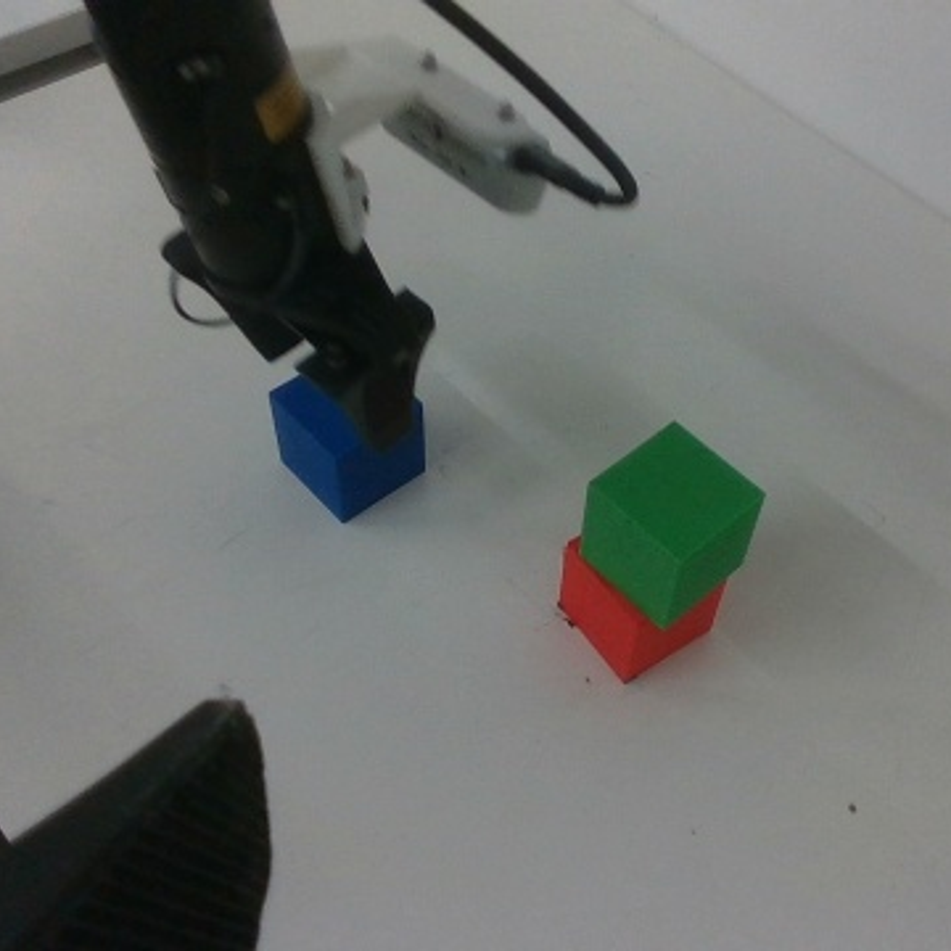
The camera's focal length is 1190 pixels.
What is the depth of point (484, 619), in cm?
53.9
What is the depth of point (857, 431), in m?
0.634
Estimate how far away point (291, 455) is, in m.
0.565
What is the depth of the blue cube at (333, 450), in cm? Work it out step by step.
Physical size ≈ 6.6 cm
Edges: (281, 450), (423, 450)
Size in the image = 423 − 281 = 142 px
Depth = focal length × physical size ÷ size in the image = 1190 × 6.6 ÷ 142 = 55.3 cm
